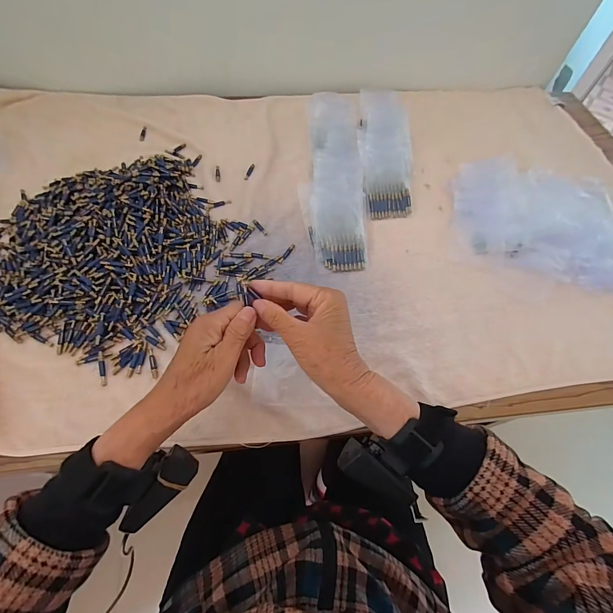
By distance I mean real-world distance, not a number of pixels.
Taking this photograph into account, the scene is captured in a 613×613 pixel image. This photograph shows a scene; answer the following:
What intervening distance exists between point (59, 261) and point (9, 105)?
0.411m

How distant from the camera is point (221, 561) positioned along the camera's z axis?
389 mm

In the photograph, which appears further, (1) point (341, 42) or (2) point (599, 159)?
(1) point (341, 42)

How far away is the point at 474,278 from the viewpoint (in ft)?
1.579

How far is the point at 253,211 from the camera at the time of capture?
1.738 ft

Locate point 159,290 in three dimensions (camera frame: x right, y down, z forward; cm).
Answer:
(-19.6, -2.1, 44.1)

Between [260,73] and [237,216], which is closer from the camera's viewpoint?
[237,216]

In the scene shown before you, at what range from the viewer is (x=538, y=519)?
0.250 meters

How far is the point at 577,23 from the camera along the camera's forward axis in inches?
27.21

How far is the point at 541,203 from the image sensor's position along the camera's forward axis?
20.93 inches

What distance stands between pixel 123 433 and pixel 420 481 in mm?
249

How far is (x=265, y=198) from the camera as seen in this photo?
54.6 cm

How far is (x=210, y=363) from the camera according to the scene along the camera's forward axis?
0.878 feet

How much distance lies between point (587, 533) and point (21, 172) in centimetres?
84.1

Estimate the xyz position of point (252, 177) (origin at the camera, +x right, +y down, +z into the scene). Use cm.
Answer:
(-9.3, -22.2, 57.1)

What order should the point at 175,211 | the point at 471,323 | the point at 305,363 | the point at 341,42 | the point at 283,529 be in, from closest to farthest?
the point at 305,363 → the point at 283,529 → the point at 471,323 → the point at 175,211 → the point at 341,42

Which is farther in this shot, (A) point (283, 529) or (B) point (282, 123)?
(B) point (282, 123)

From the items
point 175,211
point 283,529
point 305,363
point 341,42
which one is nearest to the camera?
point 305,363

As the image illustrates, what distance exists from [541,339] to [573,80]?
2041 millimetres

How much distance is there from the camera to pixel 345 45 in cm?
70.3

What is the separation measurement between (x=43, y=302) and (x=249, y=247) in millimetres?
272

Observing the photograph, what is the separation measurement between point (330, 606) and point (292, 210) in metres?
0.495

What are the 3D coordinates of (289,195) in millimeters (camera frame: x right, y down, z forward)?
(-28, -184, 548)
